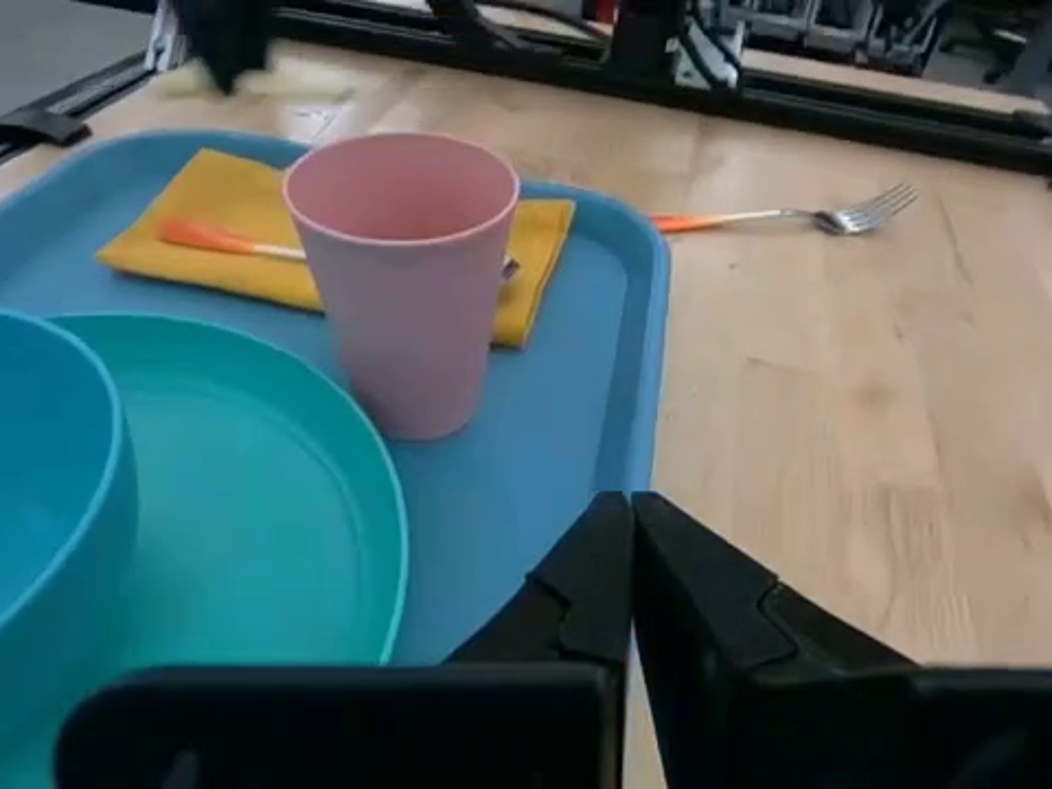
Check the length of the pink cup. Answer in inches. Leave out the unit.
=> 4.6
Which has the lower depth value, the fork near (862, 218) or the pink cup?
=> pink cup
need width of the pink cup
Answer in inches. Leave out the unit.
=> 2.7
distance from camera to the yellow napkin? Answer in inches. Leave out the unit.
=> 16.6
